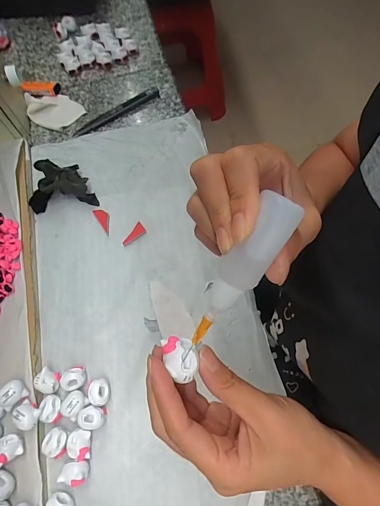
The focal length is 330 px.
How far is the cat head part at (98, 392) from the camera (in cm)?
33.2
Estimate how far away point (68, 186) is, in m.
0.402
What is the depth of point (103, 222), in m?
0.409
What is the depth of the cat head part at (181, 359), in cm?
18.9
